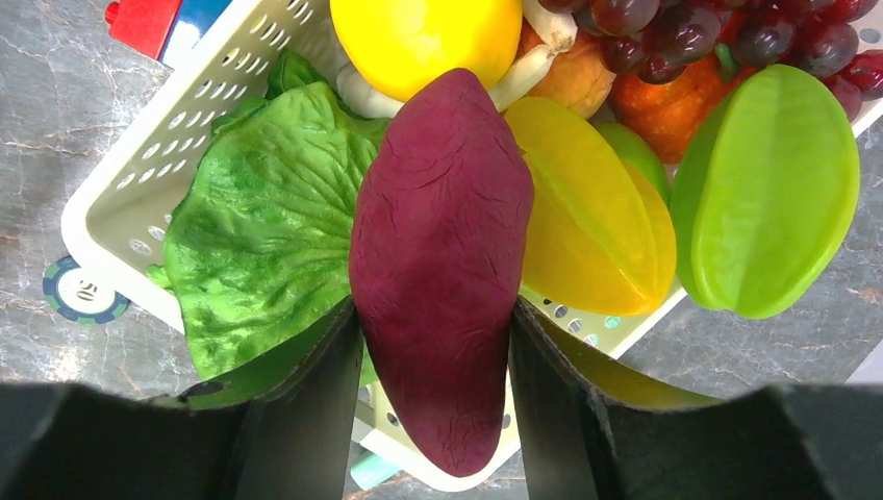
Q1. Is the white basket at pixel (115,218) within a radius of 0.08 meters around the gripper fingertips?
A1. No

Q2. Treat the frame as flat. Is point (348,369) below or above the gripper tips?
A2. Below

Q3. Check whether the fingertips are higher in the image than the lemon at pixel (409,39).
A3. No

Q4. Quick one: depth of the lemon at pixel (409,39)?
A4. Approximately 0.14 meters

